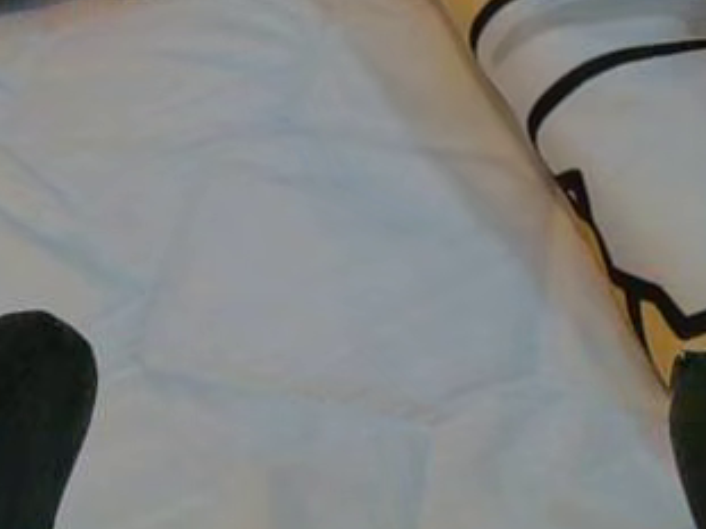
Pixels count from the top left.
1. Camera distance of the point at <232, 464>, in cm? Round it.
26 cm.
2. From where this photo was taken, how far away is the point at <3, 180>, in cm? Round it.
33 cm.
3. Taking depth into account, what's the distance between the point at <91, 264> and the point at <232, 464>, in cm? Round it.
9 cm.
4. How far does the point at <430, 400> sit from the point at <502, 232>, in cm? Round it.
6 cm.
